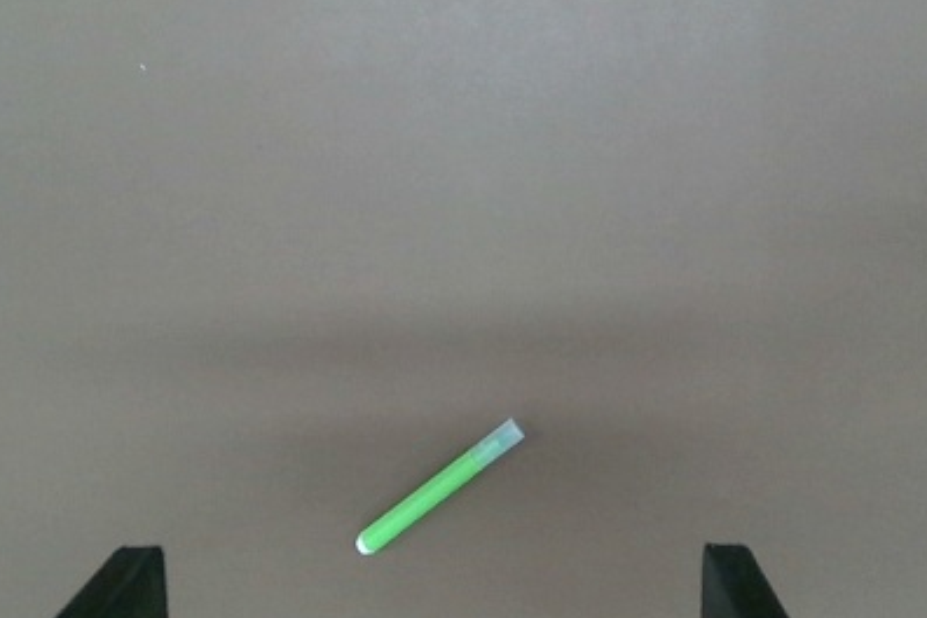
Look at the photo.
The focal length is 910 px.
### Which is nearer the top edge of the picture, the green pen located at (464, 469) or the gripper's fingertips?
The green pen located at (464, 469)

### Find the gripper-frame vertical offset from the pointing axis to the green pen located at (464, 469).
Down by 0.135m

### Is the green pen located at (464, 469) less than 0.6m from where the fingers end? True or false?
True

